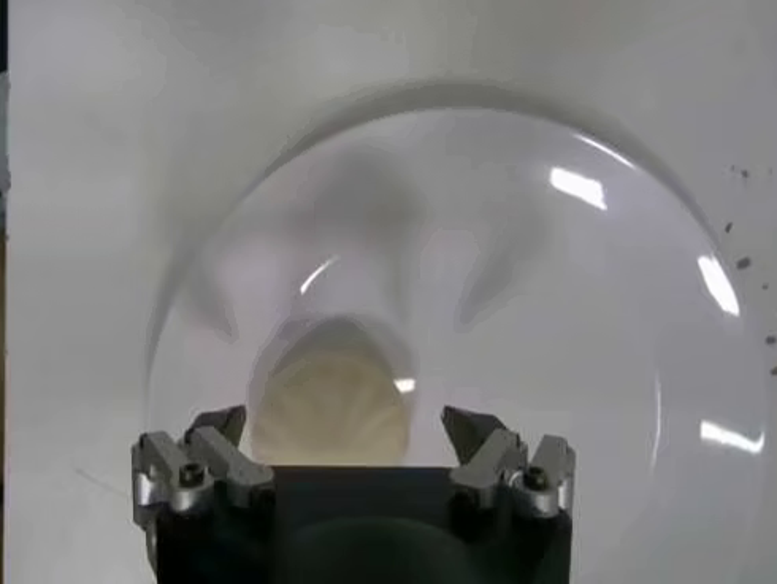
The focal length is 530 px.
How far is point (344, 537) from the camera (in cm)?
13.4
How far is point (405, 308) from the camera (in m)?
0.28
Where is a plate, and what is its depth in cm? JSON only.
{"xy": [465, 227], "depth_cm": 27.1}
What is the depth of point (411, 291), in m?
0.27
